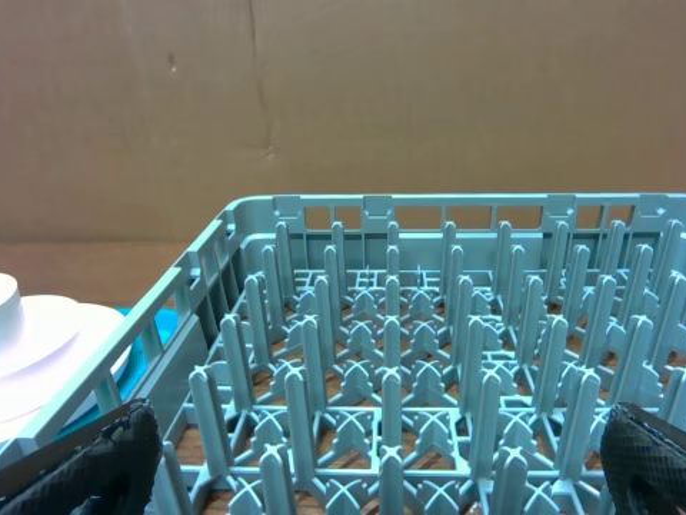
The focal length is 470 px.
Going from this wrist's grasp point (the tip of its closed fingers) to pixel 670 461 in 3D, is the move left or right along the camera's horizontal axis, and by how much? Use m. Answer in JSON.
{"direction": "right", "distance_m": 0.045}

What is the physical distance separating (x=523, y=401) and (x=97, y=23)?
1.932 feet

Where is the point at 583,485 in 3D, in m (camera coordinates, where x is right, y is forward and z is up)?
(0.137, 0.253, -0.130)

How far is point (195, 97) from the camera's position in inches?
22.31

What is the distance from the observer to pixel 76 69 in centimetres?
56.7

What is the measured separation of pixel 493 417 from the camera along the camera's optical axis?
24.2cm

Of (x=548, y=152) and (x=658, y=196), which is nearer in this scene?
(x=658, y=196)

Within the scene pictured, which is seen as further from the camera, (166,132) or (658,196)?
(166,132)

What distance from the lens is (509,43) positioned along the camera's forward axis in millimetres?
503

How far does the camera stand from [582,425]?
0.779ft

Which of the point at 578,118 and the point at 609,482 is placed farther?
the point at 578,118

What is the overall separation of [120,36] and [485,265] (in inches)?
18.99

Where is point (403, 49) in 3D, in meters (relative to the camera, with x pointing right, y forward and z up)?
(0.069, 0.518, 0.235)

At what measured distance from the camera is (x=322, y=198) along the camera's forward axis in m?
0.475

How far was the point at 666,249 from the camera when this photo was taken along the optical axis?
1.406 feet

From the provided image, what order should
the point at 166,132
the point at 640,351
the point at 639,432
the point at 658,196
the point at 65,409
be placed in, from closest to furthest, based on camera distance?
1. the point at 639,432
2. the point at 65,409
3. the point at 640,351
4. the point at 658,196
5. the point at 166,132

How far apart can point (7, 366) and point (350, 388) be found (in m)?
0.235

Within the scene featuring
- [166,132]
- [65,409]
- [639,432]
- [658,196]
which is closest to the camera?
[639,432]

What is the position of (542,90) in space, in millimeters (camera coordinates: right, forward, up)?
(233, 521, 194)

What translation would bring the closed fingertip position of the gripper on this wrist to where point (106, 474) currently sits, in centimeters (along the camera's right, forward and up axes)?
(-4.7, -1.3, -0.2)

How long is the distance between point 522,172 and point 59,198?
609 millimetres

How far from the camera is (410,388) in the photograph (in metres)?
0.355

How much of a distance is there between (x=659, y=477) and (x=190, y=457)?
306 millimetres

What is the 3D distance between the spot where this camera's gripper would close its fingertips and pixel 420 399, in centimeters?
25.1

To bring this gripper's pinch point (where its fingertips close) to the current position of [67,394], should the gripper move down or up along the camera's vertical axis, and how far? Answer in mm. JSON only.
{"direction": "down", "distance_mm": 32}

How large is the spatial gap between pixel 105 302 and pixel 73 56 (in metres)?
0.291

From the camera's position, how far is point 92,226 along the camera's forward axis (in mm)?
661
